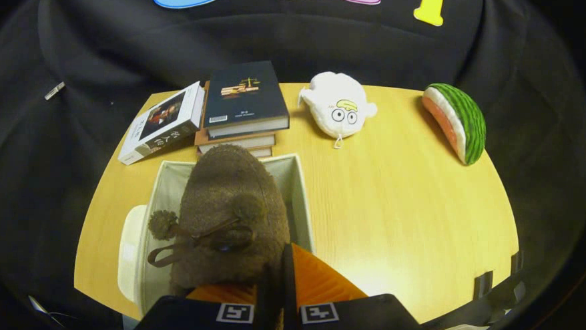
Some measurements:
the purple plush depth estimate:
Not visible.
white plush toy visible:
Yes.
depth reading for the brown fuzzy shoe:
0.124 metres.
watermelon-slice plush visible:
Yes.
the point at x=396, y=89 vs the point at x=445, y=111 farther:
The point at x=396, y=89.
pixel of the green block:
Not found.
